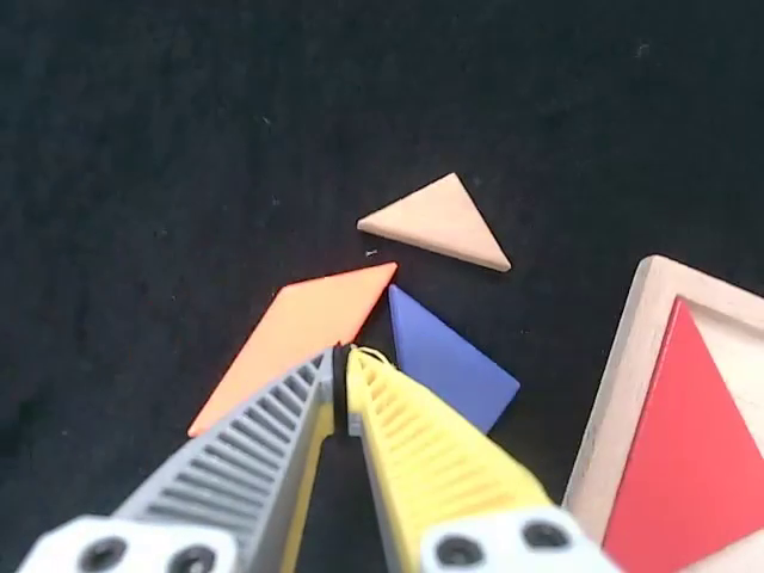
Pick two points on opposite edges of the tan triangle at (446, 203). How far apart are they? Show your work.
True size: about 2.5 cm
Opposite edges: (432, 251), (455, 174)
Size in the image = sqrt((455 - 432)^2 + (251 - 174)^2) = 80 px
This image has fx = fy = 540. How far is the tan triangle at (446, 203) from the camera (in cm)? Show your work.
Depth = focal length * true size / size in the image = 540 * 2.5 / 80 = 16.9 cm
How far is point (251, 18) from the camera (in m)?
0.182
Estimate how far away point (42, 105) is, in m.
0.171
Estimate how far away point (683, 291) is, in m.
0.166
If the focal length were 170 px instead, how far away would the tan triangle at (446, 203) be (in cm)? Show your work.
Depth = focal length * true size / size in the image = 170 * 2.5 / 80 = 5.3 cm
